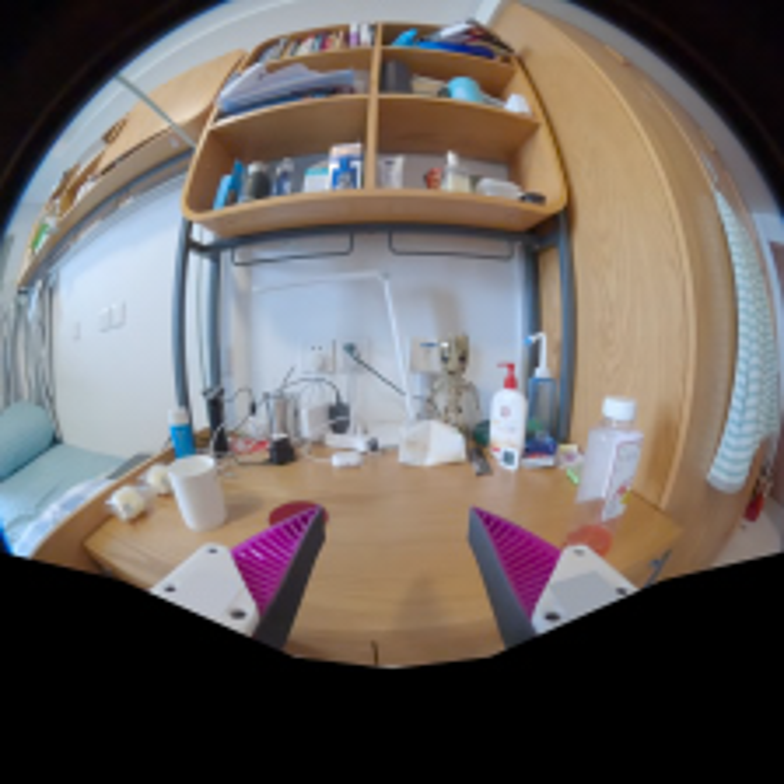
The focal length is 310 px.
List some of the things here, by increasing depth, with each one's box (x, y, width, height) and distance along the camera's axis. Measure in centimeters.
1. clear plastic bottle: [567, 396, 77, 160], 23.3 cm
2. white cup: [168, 455, 60, 77], 31.7 cm
3. red round coaster: [270, 500, 59, 25], 40.1 cm
4. clear plastic bottle: [441, 150, 31, 42], 46.1 cm
5. clear plastic bottle: [273, 158, 21, 38], 47.8 cm
6. blue bottle: [168, 406, 28, 52], 49.1 cm
7. white pump bottle: [490, 364, 38, 105], 55.8 cm
8. black power adapter: [270, 434, 24, 32], 57.2 cm
9. crumpled white tissue: [399, 420, 67, 46], 58.2 cm
10. black power adapter: [329, 402, 21, 32], 67.8 cm
11. blue bottle: [525, 332, 31, 106], 69.3 cm

